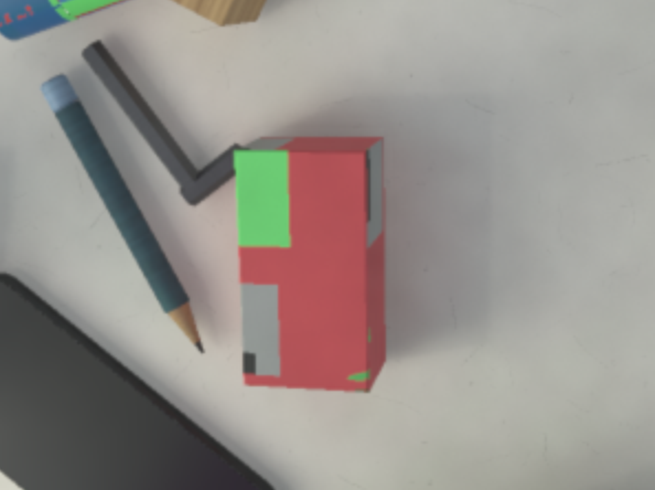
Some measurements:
Prompt: Guess how far the spot at (594, 173) is from the lens.
Response: 43.8 cm

Prompt: Compute the depth of the hex key near (157, 133) in camera coordinates.
Response: 45.9 cm

Prompt: Depth of the marker near (120, 204) from the viewer?
Response: 46.6 cm

